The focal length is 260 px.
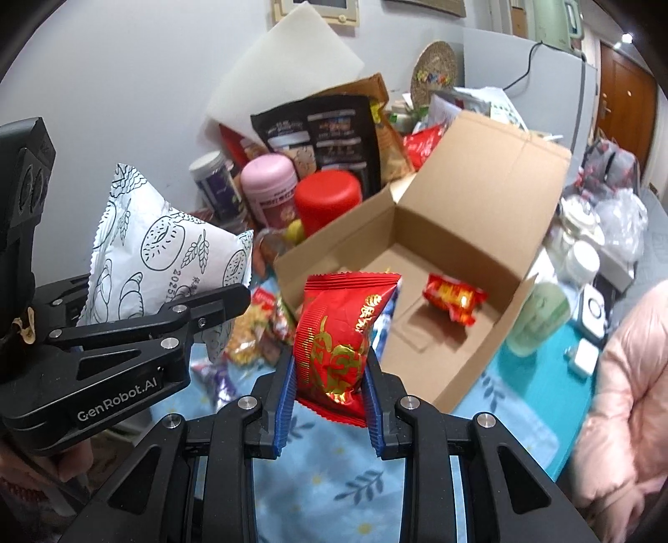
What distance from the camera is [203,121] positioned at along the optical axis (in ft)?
1.27

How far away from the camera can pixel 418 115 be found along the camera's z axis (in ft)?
1.73

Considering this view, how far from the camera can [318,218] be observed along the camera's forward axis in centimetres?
35.0

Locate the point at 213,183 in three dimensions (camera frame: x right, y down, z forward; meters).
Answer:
(-0.183, -0.163, 0.358)

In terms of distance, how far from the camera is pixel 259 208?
0.46 meters

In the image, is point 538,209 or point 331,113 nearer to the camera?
point 538,209

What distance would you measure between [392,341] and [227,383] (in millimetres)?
238

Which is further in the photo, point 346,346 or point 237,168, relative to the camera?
point 237,168

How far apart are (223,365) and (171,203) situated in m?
0.35

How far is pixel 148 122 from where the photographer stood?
316mm

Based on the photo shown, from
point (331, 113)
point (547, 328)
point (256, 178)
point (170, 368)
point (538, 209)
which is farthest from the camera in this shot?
point (256, 178)

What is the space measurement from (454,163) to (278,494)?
0.54m

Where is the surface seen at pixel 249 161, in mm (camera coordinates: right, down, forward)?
(-169, -265, 484)

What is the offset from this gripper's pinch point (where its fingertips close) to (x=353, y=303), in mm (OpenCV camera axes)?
(9, -29, -26)

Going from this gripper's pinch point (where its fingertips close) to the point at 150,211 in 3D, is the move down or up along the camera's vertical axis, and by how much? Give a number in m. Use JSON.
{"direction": "up", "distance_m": 0.073}

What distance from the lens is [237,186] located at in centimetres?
44.4

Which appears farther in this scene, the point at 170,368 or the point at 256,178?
the point at 256,178

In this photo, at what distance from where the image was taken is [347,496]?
23.0 centimetres

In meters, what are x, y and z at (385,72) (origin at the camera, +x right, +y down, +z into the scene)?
(0.166, -0.625, 0.551)

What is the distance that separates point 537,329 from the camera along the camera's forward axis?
237mm

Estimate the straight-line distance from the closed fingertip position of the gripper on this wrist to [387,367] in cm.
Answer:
22.6

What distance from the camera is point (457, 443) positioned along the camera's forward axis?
61 millimetres

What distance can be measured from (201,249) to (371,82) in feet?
1.25

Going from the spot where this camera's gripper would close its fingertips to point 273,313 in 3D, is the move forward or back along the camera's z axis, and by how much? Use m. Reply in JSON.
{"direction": "forward", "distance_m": 0.201}

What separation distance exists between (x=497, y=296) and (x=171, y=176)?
62.1 centimetres

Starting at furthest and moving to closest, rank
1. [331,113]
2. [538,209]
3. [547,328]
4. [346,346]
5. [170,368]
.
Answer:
[331,113], [538,209], [547,328], [346,346], [170,368]

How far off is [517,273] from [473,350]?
123mm
